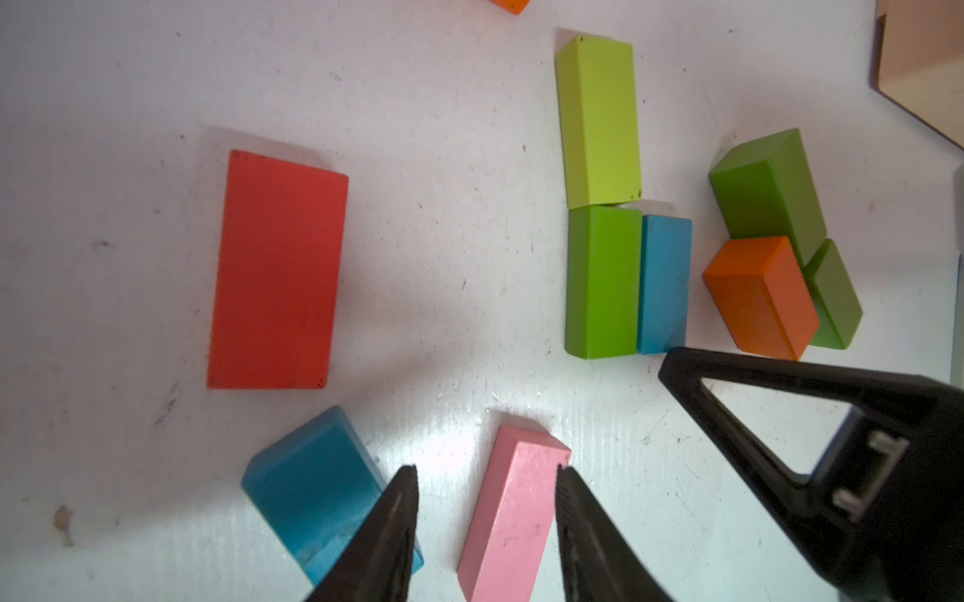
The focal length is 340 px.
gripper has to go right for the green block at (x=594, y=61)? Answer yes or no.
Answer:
yes
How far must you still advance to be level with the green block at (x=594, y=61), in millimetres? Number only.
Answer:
94
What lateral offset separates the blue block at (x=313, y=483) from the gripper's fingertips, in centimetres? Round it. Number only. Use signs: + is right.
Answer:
-5
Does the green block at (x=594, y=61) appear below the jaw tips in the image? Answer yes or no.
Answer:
no
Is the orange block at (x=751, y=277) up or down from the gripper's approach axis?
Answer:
up
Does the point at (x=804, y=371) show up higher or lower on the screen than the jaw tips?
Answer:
higher
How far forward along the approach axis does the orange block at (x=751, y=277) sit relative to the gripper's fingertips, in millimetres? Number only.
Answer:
91
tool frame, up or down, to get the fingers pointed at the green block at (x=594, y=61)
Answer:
up
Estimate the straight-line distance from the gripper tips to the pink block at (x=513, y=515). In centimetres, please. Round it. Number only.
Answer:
5
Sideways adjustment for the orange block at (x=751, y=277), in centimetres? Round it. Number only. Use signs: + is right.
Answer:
13
